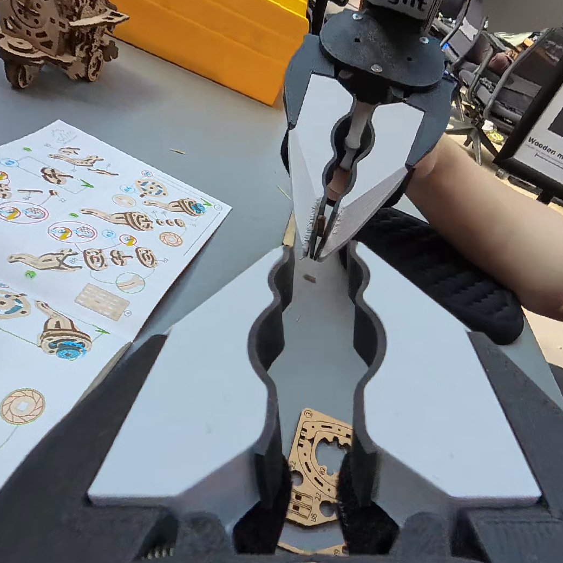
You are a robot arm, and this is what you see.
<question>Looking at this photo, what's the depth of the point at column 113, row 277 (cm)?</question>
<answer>~25.4 centimetres</answer>
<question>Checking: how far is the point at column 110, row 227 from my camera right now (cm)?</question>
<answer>~28.2 centimetres</answer>
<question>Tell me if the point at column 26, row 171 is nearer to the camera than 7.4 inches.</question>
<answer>nope</answer>
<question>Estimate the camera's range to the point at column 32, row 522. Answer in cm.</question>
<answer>~6.4 centimetres</answer>
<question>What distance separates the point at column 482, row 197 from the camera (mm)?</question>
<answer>~364 millimetres</answer>
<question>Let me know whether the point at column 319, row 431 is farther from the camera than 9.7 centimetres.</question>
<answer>yep</answer>
